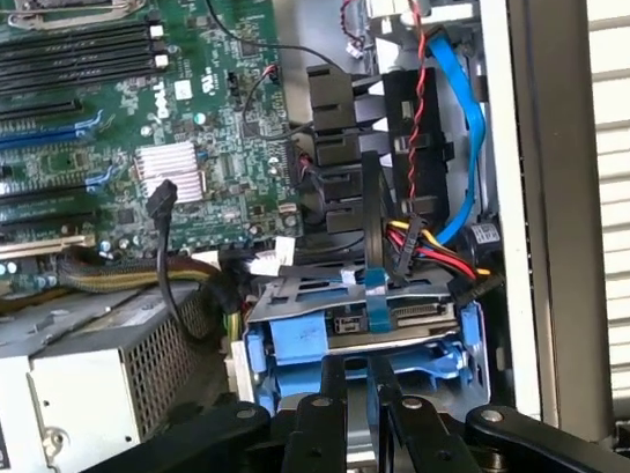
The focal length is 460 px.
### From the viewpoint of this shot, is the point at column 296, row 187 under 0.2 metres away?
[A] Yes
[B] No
[B] No

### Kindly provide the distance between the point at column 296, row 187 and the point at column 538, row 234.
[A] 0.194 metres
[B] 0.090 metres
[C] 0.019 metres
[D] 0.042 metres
[A] 0.194 metres

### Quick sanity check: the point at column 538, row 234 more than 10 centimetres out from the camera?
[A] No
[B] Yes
[B] Yes

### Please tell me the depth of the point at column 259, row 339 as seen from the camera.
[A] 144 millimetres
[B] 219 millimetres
[B] 219 millimetres

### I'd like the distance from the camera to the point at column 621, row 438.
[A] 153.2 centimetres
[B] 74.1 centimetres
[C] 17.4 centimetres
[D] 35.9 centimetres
[D] 35.9 centimetres

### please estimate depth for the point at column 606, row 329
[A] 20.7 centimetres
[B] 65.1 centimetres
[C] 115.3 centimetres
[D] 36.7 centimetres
[A] 20.7 centimetres

